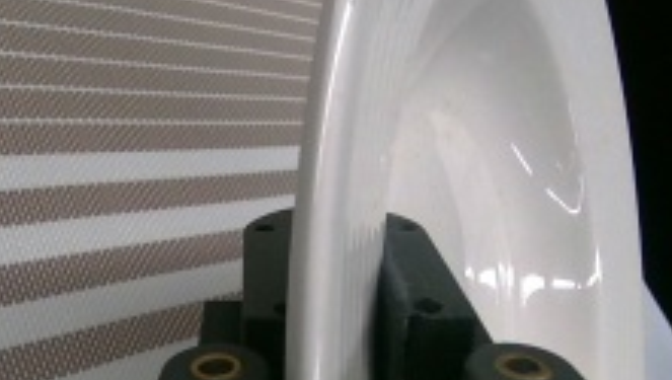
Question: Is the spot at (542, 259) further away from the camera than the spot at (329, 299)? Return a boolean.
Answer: true

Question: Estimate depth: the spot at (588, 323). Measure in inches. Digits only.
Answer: 8

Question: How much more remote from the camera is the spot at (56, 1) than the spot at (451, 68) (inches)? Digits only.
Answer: 2

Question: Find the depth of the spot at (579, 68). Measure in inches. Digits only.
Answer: 8

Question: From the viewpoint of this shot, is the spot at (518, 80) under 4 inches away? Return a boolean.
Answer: false

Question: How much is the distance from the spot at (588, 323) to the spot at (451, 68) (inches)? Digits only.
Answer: 4

